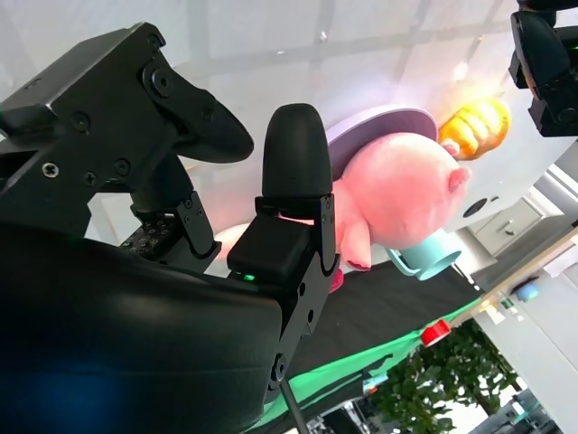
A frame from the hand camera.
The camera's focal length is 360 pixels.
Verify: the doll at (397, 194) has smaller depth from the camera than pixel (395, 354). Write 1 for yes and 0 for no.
1
